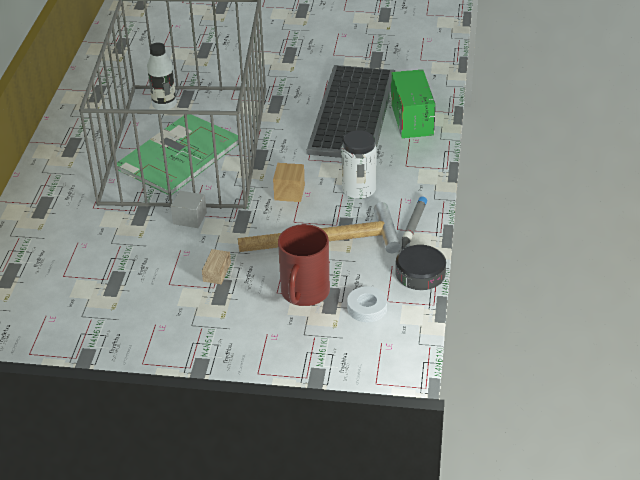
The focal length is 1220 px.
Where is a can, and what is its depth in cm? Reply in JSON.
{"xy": [420, 267], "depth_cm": 204.6}
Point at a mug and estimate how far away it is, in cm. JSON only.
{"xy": [304, 272], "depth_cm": 198.2}
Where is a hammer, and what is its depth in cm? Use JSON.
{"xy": [339, 233], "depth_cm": 213.9}
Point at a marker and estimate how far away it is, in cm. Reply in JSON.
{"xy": [413, 221], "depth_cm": 216.6}
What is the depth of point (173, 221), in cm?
219.4
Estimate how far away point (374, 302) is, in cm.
203.0
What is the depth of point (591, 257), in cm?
301.4
